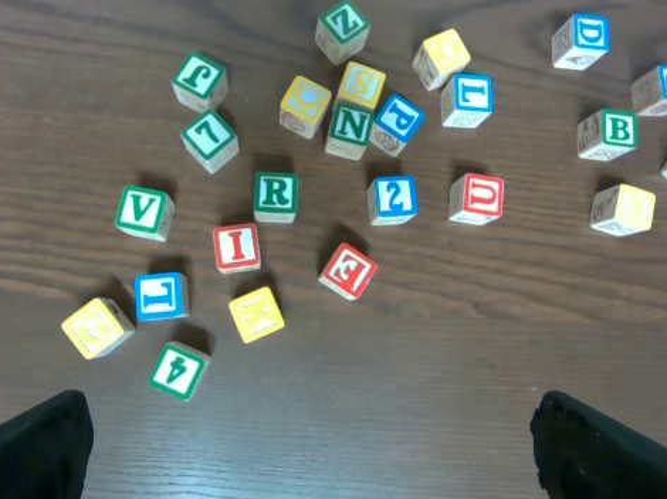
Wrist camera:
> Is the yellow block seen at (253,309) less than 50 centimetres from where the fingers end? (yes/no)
Yes.
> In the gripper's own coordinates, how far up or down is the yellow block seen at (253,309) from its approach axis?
Down 9.9 centimetres.
